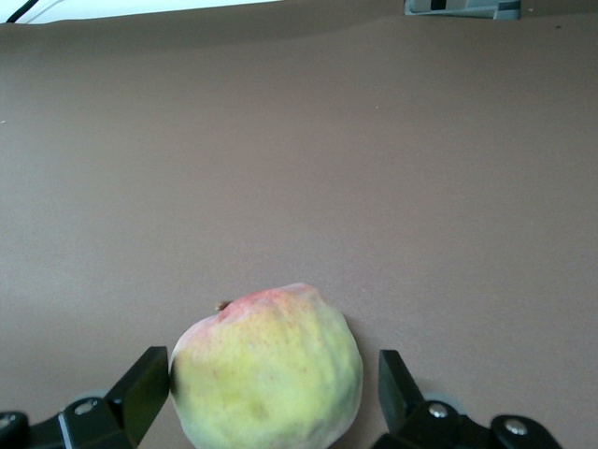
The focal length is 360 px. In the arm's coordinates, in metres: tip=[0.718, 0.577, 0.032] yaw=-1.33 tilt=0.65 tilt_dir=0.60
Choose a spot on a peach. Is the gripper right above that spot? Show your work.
Peach: at (267, 375)
Going straight down, the gripper lands at: (277, 357)
Gap right in the picture ≈ 0.008 m (as if seen from straight overhead; perspective puts the point's pixel left of the landing spot)
Gap up in the picture ≈ -0.010 m
Picture right, in the arm's axes = (cos(yaw), sin(yaw)) = (cos(-1.33), sin(-1.33)) = (0.238, -0.971)
Picture up, in the arm's axes = (-sin(yaw), cos(yaw)) = (0.971, 0.238)
Move = gap right * picture right + gap up * picture up = 0.008 * (0.238, -0.971) + (-0.010) * (0.971, 0.238) = (-0.008, -0.010) m
Goal = tip + move = (0.718, 0.577) + (-0.008, -0.010) = (0.710, 0.567) m
Distance to move = sqrt((-0.008)^2 + (-0.010)^2) = 0.013 m
Lined up (within 0.02 m)? 0.013 < 0.02, so yes
